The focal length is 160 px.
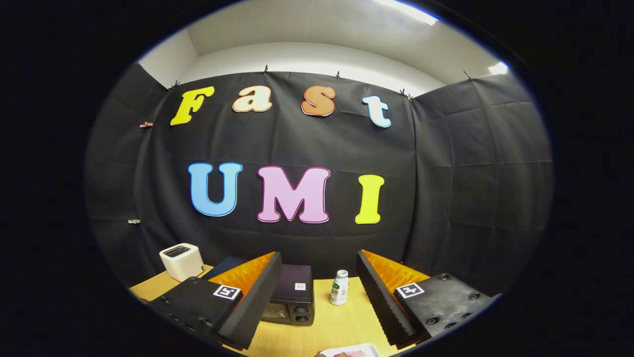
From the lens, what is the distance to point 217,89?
29.97 inches

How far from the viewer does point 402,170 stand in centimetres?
94.2

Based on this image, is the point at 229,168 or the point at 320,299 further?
the point at 229,168

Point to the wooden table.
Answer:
(337, 322)

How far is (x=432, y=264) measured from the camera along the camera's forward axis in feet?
2.296

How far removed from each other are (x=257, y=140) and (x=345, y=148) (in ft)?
1.611

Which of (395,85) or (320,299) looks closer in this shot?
(320,299)

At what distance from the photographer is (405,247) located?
0.901 metres

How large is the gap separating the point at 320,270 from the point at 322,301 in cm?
29.3

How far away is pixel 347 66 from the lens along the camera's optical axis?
3.469 ft

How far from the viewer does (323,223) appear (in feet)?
2.653

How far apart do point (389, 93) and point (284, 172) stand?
1.075 m

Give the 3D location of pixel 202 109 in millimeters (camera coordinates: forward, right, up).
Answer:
(731, -783, 565)

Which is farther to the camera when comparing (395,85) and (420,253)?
(395,85)

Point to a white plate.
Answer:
(369,348)

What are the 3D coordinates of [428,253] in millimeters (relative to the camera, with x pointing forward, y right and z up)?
(758, 658, -482)

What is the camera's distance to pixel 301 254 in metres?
0.768

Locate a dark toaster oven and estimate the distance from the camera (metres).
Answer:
(291, 294), 0.335 metres

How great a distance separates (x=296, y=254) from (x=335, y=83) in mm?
1267

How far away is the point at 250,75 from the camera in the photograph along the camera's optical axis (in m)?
0.819

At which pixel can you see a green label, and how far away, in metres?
[339,288], 0.439 metres
